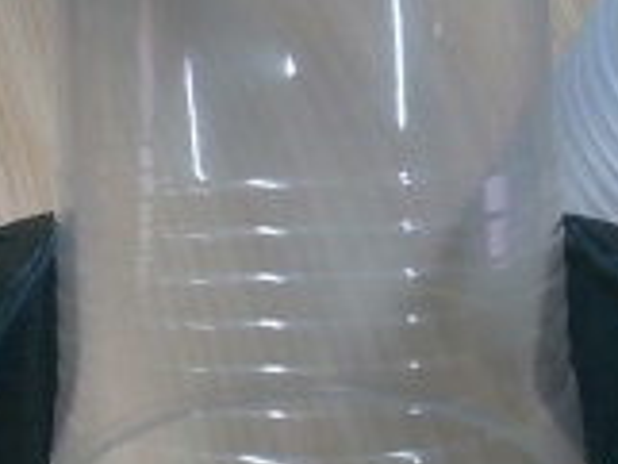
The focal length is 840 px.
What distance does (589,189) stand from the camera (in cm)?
16.0

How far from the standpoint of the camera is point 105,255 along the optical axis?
0.272 ft

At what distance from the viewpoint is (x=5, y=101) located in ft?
0.76

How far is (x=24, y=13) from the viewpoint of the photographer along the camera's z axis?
0.814 ft

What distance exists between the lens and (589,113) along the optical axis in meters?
0.16

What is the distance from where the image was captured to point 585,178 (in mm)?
160

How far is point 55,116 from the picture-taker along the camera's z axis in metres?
0.23

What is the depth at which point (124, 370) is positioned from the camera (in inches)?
3.30
